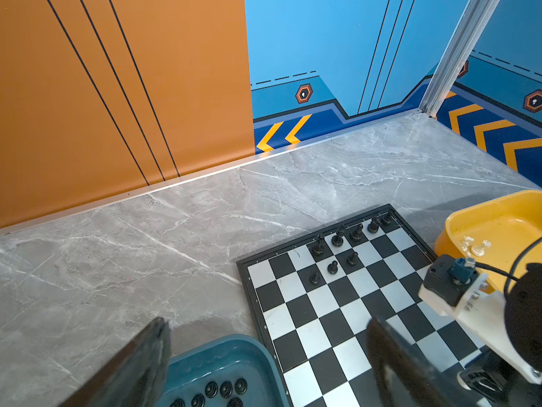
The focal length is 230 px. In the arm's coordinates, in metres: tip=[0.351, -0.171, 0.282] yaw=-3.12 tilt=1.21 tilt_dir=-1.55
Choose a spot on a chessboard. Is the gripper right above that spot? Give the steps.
Chessboard: at (315, 307)
Going straight down, the gripper lands at: (266, 394)
Gap right in the picture ≈ 0.072 m
Gap up in the picture ≈ 0.092 m
Picture right, in the arm's axes = (cos(yaw), sin(yaw)) = (cos(-3.12), sin(-3.12)) = (-1.000, -0.022)
Picture up, in the arm's axes = (-sin(yaw), cos(yaw)) = (0.022, -1.000)
Move = gap right * picture right + gap up * picture up = 0.072 * (-1.000, -0.022) + 0.092 * (0.022, -1.000) = (-0.070, -0.094) m
Goal = tip + move = (0.351, -0.171) + (-0.070, -0.094) = (0.281, -0.265) m
Length of the move = sqrt((-0.070)^2 + (-0.094)^2) = 0.117 m
Lined up (within 0.02 m)? 0.117 >= 0.02, so no
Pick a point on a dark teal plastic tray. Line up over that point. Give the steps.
Dark teal plastic tray: at (233, 356)
Going straight down, the gripper lands at: (266, 394)
Gap right in the picture ≈ -0.042 m
Gap up in the picture ≈ 0.037 m
Picture right, in the arm's axes = (cos(yaw), sin(yaw)) = (cos(-3.12), sin(-3.12)) = (-1.000, -0.022)
Picture up, in the arm's axes = (-sin(yaw), cos(yaw)) = (0.022, -1.000)
Move = gap right * picture right + gap up * picture up = -0.042 * (-1.000, -0.022) + 0.037 * (0.022, -1.000) = (0.043, -0.036) m
Goal = tip + move = (0.351, -0.171) + (0.043, -0.036) = (0.394, -0.207) m
Length of the move = sqrt(0.043^2 + (-0.036)^2) = 0.056 m
Lined up already (within 0.02 m)? 0.056 >= 0.02, so no
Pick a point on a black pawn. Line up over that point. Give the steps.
Black pawn: at (337, 239)
Going straight down, the gripper lands at: (266, 394)
Gap right in the picture ≈ 0.125 m
Gap up in the picture ≈ 0.193 m
Picture right, in the arm's axes = (cos(yaw), sin(yaw)) = (cos(-3.12), sin(-3.12)) = (-1.000, -0.022)
Picture up, in the arm's axes = (-sin(yaw), cos(yaw)) = (0.022, -1.000)
Move = gap right * picture right + gap up * picture up = 0.125 * (-1.000, -0.022) + 0.193 * (0.022, -1.000) = (-0.121, -0.196) m
Goal = tip + move = (0.351, -0.171) + (-0.121, -0.196) = (0.230, -0.367) m
Length of the move = sqrt((-0.121)^2 + (-0.196)^2) = 0.230 m
Lined up already (within 0.02 m)? 0.230 >= 0.02, so no
